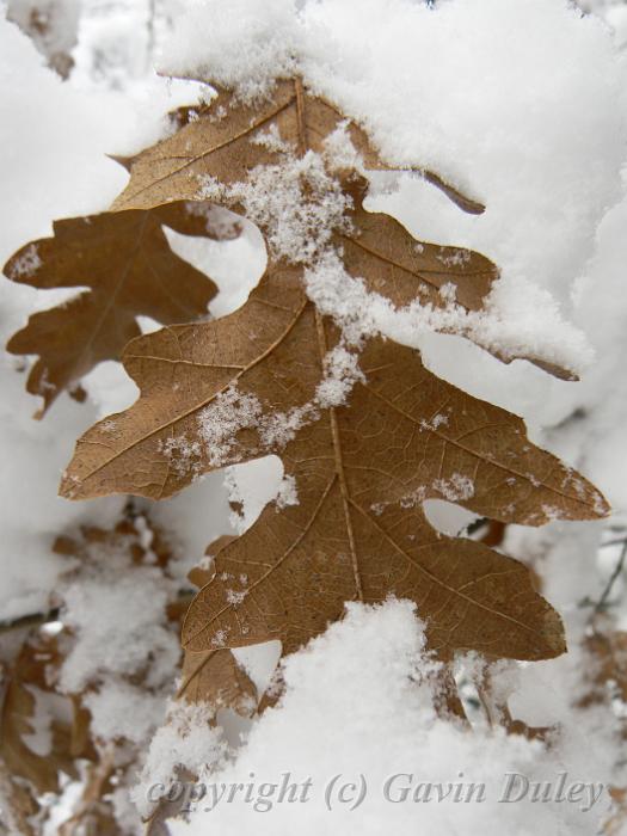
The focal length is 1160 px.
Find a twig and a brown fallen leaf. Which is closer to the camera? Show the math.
Twig: pixel (612, 579), depth ~ 34.7 cm
Brown fallen leaf: pixel (329, 416), depth ~ 22.4 cm
Compare the depths: 22.4 < 34.7
Answer: brown fallen leaf
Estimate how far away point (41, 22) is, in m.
0.355
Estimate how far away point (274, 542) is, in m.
0.225
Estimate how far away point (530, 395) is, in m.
0.246
